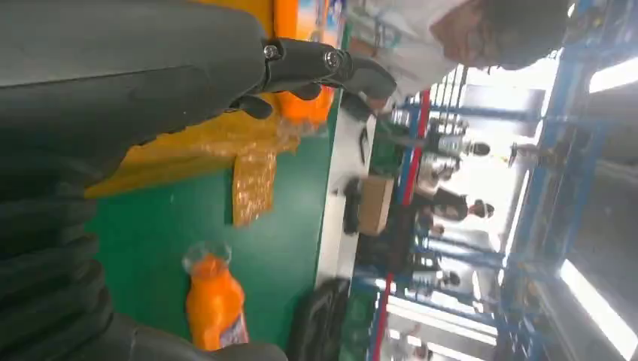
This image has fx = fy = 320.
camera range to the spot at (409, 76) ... 1032 mm.
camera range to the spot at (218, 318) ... 422 mm.
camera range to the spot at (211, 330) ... 415 mm.
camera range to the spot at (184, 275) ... 431 mm.
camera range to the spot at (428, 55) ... 956 mm.
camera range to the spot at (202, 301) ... 416 mm.
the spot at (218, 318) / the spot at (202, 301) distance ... 33 mm.
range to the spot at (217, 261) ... 436 mm.
